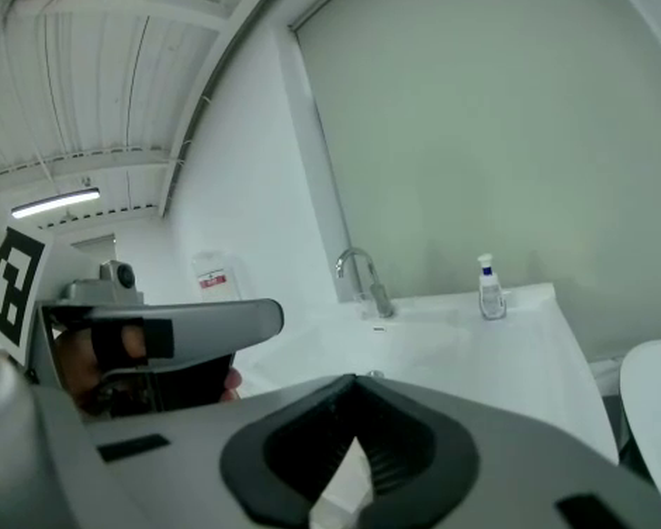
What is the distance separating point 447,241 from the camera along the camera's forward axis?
0.662 m

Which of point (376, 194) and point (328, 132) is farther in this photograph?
point (328, 132)

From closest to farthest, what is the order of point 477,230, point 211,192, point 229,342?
point 229,342
point 477,230
point 211,192

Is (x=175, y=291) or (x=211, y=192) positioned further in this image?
(x=175, y=291)

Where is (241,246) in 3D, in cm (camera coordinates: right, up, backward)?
(-59.5, 11.9, -139.3)

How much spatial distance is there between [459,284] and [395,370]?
0.458 m

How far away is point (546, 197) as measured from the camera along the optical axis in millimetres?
418

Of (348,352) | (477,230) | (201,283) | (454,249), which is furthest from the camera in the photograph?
(201,283)

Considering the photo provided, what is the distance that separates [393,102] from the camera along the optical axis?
2.232 ft

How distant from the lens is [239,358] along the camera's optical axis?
64.0 cm

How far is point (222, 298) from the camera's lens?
4.866ft

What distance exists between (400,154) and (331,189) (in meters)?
0.345

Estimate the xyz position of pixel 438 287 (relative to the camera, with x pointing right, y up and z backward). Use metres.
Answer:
(0.396, -0.085, -0.715)

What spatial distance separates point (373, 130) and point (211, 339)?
90.5 centimetres

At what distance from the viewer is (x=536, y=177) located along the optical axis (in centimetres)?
42.6

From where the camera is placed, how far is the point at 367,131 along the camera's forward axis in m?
0.782

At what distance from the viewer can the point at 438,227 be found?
67.6cm

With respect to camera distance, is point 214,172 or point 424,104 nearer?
point 424,104

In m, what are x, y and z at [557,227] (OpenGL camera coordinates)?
(0.655, 0.123, -0.408)

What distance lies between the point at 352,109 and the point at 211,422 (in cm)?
104.7

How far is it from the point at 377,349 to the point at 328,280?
1.486 ft

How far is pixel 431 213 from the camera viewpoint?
68.3 centimetres

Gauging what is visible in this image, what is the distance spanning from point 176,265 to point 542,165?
14.673 feet
